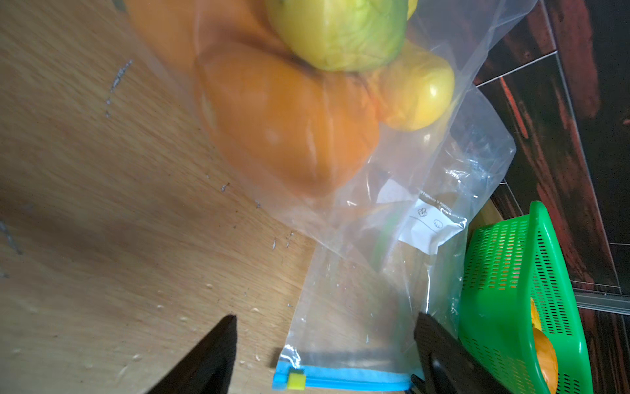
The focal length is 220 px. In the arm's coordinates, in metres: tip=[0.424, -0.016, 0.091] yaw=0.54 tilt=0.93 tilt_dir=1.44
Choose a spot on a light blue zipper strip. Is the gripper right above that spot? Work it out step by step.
Light blue zipper strip: at (322, 378)
Where the gripper would land: (251, 295)
Error right in the picture ≈ 0.063 m
Error up in the picture ≈ -0.067 m
Picture right, in the arm's axes = (cos(yaw), sin(yaw)) = (cos(0.54), sin(0.54)) = (0.858, 0.514)
Picture up, in the arm's axes = (-sin(yaw), cos(yaw)) = (-0.514, 0.858)
Move = error right × picture right + error up × picture up = 0.063 × (0.858, 0.514) + (-0.067) × (-0.514, 0.858) = (0.088, -0.025) m
Target = tip + move = (0.424, -0.016) + (0.088, -0.025) = (0.512, -0.041) m
Length of the move = √(0.088² + (-0.025)²) = 0.091 m
Lined up (within 0.02 m)? 0.091 ≥ 0.02, so no
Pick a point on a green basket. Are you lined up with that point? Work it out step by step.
Green basket: at (515, 268)
Where the gripper would land: (251, 295)
Error right in the picture ≈ 0.297 m
Error up in the picture ≈ 0.007 m
Picture right, in the arm's axes = (cos(yaw), sin(yaw)) = (cos(0.54), sin(0.54)) = (0.858, 0.514)
Picture up, in the arm's axes = (-sin(yaw), cos(yaw)) = (-0.514, 0.858)
Move = error right × picture right + error up × picture up = 0.297 × (0.858, 0.514) + 0.007 × (-0.514, 0.858) = (0.251, 0.159) m
Target = tip + move = (0.424, -0.016) + (0.251, 0.159) = (0.675, 0.143) m
Length of the move = √(0.251² + 0.159²) = 0.297 m
Lined up (within 0.02 m)? 0.297 ≥ 0.02, so no
